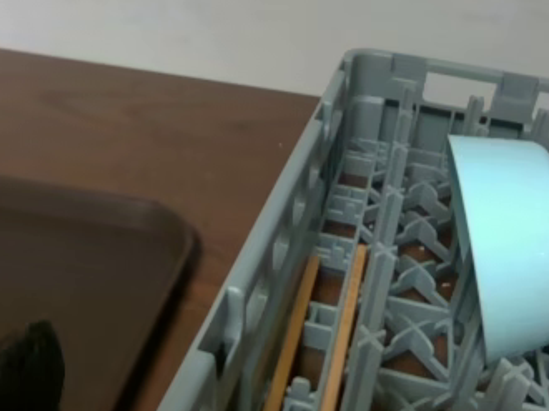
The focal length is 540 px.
displacement to the slender wooden chopstick at (x=272, y=408), fingertip origin, gripper axes
Roughly is fine.

19 mm to the left, 134 mm down and 108 mm forward.

